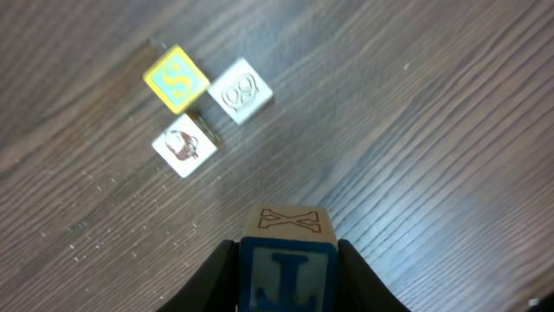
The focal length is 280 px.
With the gripper camera view in mind, would the yellow cube at (176, 79) be wider than 3 inches?
Answer:
No.
Compared with 2 inches, is the white acorn cube at (239, 90) wider?
Answer:
No.
Camera stays still; the yellow cube at (176, 79) moves. Right or left to be horizontally centred?
Answer:
Right.
What should the robot do to move the white acorn cube at (239, 90) to where the yellow cube at (176, 79) is? Give the distances along the camera's left/right, up/down and forward/back.
Answer:
Left: 1.5 inches, then up: 0.3 inches, then back: 0.1 inches.
